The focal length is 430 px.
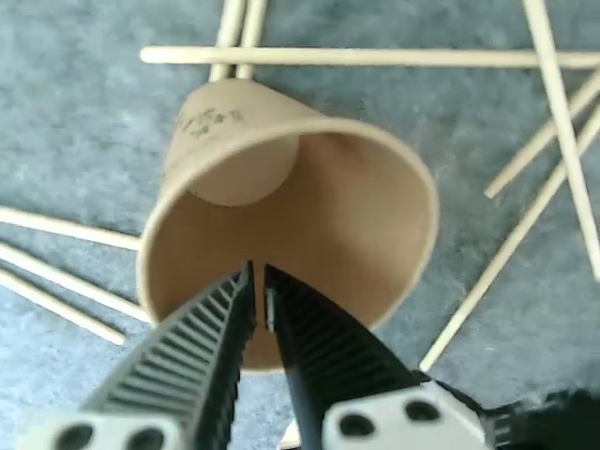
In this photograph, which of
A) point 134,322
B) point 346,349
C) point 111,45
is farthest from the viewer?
point 134,322

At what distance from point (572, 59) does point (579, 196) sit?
0.208 ft

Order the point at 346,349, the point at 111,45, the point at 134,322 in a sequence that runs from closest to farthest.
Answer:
the point at 346,349, the point at 111,45, the point at 134,322

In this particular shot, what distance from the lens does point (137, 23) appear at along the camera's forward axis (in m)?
0.141

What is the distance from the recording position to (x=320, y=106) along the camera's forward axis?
6.40 inches

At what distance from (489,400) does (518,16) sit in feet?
0.779

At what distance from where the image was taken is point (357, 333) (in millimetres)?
101

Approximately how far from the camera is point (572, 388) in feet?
0.909

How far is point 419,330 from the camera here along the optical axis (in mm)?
240

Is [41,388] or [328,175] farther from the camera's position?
[41,388]

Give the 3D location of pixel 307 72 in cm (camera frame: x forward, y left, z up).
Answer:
(15.5, -0.6, 5.4)

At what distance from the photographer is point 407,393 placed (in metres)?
0.079

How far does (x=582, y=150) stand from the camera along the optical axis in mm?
170

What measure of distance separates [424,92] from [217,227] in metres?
0.096

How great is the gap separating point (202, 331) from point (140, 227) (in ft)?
0.326

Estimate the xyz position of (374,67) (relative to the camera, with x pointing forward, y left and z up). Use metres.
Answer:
(0.154, -0.030, 0.056)

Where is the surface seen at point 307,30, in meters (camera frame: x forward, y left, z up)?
(0.148, -0.005, 0.067)

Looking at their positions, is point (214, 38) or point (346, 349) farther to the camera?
point (214, 38)

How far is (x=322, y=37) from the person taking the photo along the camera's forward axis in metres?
0.149

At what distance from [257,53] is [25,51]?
7.8 centimetres

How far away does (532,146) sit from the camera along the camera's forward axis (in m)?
0.173
